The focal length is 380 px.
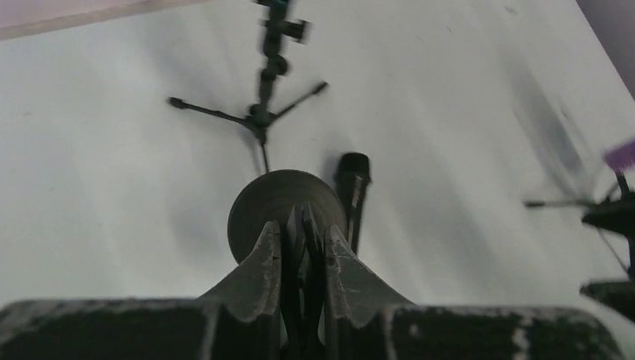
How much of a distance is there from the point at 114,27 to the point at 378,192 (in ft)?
1.392

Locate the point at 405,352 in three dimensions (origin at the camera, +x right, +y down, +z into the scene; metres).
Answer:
(0.007, 0.014, 0.031)

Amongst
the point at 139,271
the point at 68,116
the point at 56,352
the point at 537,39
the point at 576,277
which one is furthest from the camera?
the point at 537,39

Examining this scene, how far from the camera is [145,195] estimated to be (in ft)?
1.499

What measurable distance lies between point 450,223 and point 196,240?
1.128 ft

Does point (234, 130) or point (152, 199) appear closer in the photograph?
point (152, 199)

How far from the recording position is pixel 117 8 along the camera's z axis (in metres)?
0.514

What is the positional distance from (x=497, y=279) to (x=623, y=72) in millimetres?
521

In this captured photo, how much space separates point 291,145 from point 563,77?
0.495 metres

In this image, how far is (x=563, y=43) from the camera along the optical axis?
0.670m

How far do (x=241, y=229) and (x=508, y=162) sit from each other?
1.451ft

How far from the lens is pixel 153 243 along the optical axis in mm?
445

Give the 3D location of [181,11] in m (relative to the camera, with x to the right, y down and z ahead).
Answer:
(-0.194, -0.239, 0.531)

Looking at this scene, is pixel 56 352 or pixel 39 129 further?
pixel 39 129

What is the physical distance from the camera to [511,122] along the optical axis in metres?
0.601

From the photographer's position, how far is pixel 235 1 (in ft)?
1.821

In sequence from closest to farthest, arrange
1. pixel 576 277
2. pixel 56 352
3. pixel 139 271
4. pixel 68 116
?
pixel 56 352 < pixel 139 271 < pixel 68 116 < pixel 576 277

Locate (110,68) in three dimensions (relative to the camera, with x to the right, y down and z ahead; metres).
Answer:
(-0.272, -0.146, 0.488)

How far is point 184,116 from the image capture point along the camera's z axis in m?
0.493

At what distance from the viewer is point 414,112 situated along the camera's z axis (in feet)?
1.865

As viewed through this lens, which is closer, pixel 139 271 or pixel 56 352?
pixel 56 352

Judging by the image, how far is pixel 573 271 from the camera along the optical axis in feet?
1.820

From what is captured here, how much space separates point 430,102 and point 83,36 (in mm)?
497
